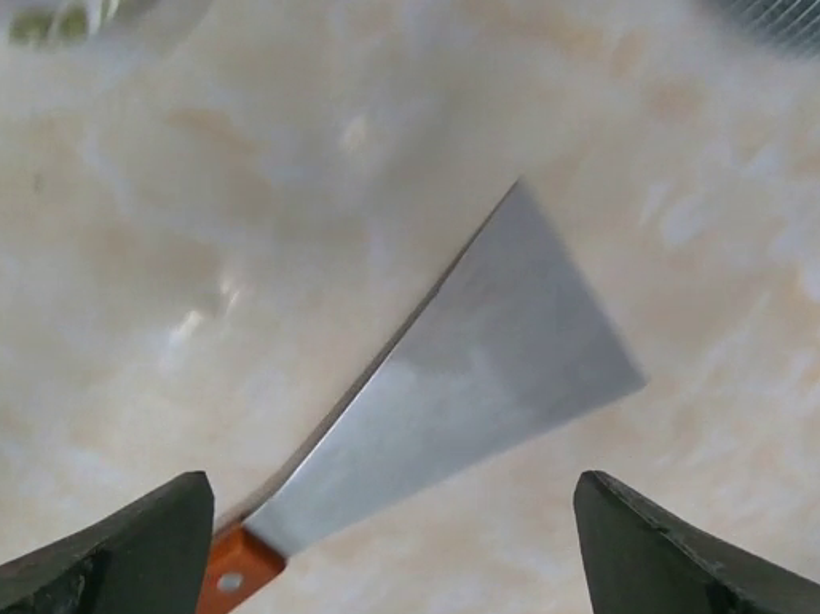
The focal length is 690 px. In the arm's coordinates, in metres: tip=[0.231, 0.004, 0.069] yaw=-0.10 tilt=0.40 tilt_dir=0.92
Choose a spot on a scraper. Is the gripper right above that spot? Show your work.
Scraper: at (503, 359)
Spot straight below the gripper: (352, 358)
Error right in the picture ≈ 0.046 m
Error up in the picture ≈ -0.005 m
Picture right, in the arm's axes = (cos(yaw), sin(yaw)) = (cos(-0.10), sin(-0.10)) = (0.995, -0.100)
Picture up, in the arm's axes = (-sin(yaw), cos(yaw)) = (0.100, 0.995)
Move = error right * picture right + error up * picture up = 0.046 * (0.995, -0.100) + (-0.005) * (0.100, 0.995) = (0.045, -0.010) m
Target = tip + move = (0.231, 0.004) + (0.045, -0.010) = (0.276, -0.006) m
Length of the move = sqrt(0.045^2 + (-0.010)^2) = 0.046 m
Lined up (within 0.02 m)? 0.046 >= 0.02, so no
